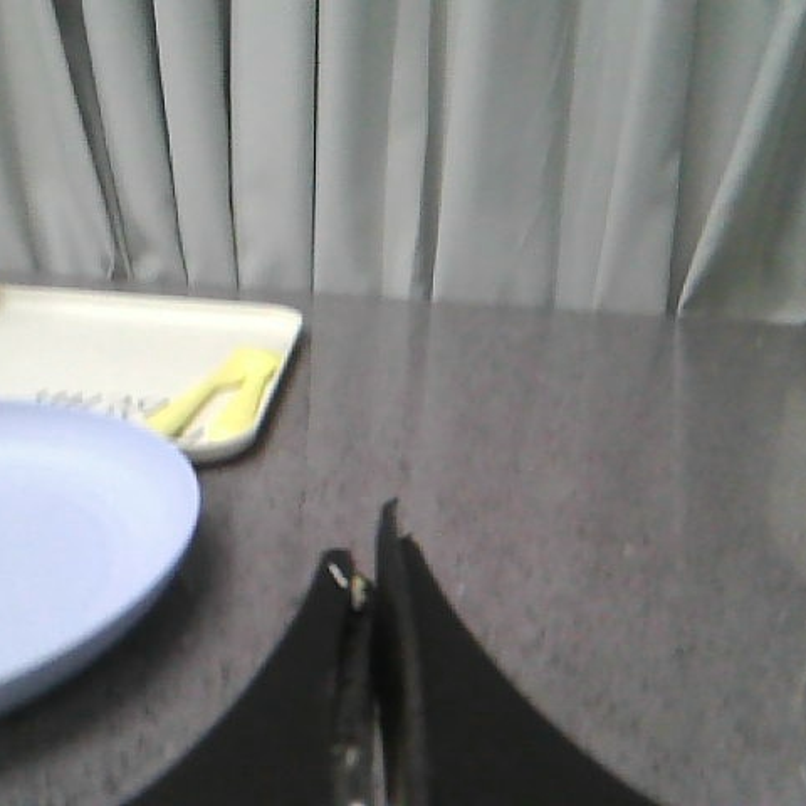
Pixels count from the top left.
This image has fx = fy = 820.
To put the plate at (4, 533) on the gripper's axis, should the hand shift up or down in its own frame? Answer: down
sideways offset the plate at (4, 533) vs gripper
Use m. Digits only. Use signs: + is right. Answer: -0.155
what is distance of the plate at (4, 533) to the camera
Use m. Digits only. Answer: 0.355
